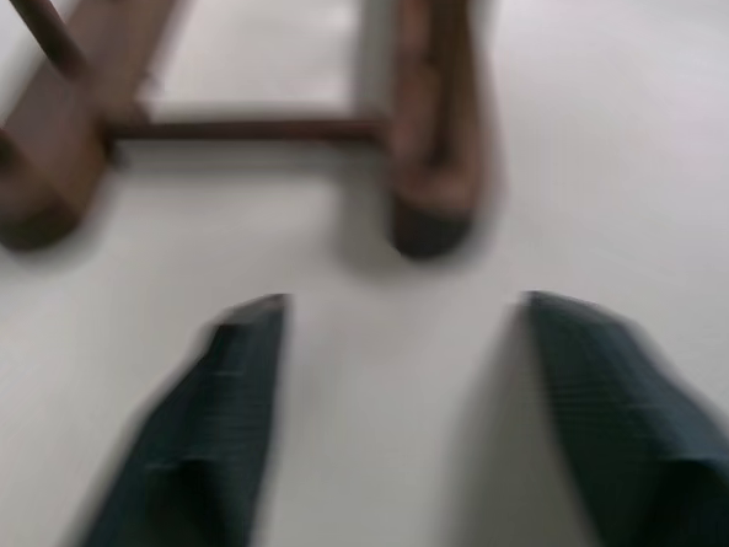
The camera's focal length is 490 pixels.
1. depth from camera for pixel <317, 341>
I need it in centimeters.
10.2 centimeters.
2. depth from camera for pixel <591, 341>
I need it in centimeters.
7.6 centimeters.
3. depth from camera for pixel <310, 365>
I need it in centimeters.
9.9 centimeters.
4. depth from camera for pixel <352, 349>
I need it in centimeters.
10.1 centimeters.
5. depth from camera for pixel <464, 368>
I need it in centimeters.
10.0 centimeters.
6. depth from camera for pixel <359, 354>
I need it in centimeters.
10.1 centimeters.
